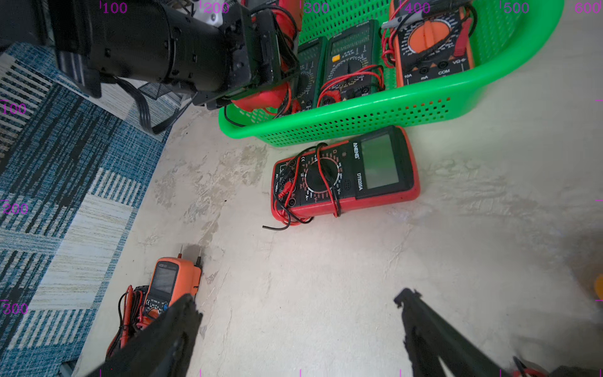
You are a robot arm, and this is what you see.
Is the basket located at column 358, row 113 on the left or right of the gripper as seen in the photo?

right

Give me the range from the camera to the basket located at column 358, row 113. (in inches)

8.9

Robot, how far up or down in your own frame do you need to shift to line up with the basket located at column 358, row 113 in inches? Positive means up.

2.1

